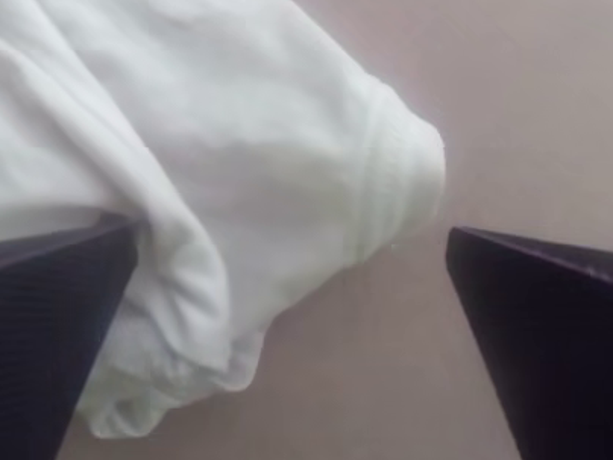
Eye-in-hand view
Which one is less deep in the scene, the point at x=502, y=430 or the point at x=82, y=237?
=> The point at x=82, y=237.
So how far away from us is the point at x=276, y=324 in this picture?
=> 17.6 cm.
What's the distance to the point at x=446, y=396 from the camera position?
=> 17.9 cm.
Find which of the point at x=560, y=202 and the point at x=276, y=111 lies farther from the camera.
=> The point at x=560, y=202.
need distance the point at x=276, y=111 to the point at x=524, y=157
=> 9.6 cm.
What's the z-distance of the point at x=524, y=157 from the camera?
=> 16.9 cm.
